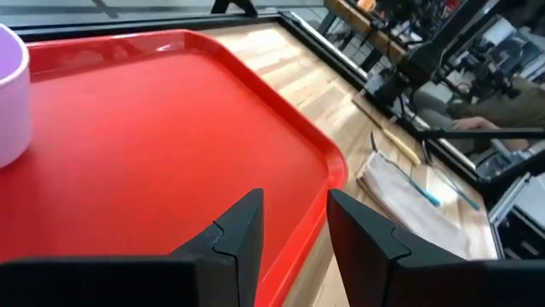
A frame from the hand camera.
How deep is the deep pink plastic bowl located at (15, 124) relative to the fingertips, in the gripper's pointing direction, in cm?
Approximately 9.3 cm.
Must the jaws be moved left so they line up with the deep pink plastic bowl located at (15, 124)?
yes
